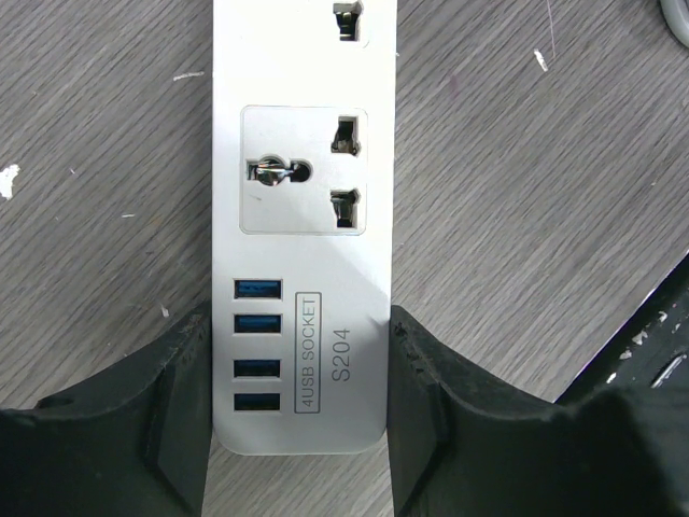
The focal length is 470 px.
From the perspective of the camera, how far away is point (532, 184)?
0.573 ft

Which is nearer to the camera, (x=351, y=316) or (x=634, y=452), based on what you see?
(x=634, y=452)

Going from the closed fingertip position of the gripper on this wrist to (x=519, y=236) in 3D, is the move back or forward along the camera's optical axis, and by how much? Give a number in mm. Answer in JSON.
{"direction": "forward", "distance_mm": 26}

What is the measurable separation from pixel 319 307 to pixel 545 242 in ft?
0.321

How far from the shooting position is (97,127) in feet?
0.457

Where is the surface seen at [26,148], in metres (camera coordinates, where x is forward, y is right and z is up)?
(0.135, -0.098, 0.034)

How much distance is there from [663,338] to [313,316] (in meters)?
0.149

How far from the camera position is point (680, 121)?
18.8cm

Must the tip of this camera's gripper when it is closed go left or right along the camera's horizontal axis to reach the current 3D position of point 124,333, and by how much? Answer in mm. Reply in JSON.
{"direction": "left", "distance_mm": 56}

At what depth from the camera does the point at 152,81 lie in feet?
0.467

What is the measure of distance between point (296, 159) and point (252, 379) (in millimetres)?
60

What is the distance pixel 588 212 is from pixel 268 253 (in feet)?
0.413

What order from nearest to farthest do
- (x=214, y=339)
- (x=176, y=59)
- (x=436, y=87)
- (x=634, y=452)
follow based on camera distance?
(x=634, y=452), (x=214, y=339), (x=176, y=59), (x=436, y=87)

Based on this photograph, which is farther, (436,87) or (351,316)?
(436,87)

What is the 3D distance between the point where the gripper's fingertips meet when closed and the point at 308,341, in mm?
25

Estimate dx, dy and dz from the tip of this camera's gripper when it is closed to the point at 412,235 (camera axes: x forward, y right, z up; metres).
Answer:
(0.017, 0.039, 0.027)

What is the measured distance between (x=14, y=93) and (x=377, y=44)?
0.110 m

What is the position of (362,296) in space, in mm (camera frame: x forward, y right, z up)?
(126, 4, -10)

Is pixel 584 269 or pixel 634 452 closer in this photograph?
pixel 634 452

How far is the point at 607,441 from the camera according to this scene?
44 millimetres

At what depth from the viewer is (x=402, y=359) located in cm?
11.4

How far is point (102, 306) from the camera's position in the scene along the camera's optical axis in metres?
0.142

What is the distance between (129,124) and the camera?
141 mm

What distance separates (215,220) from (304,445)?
0.215 ft

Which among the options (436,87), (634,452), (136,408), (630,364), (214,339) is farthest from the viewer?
(630,364)

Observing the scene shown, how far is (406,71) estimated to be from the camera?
16.1 centimetres

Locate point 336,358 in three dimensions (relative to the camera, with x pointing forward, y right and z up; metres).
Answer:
(0.126, -0.002, -0.027)
